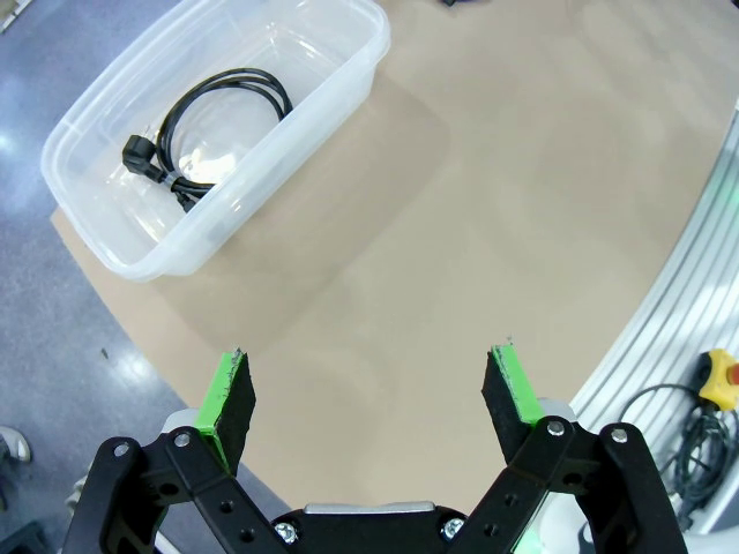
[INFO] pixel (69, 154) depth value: 13 inches
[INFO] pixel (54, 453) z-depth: 49 inches
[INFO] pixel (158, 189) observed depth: 16 inches
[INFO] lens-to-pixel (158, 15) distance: 59 inches
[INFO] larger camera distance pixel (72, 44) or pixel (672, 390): Pixel (72, 44)
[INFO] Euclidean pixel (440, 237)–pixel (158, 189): 12 inches
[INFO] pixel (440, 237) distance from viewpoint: 16 inches
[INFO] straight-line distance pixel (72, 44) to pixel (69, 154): 79 inches
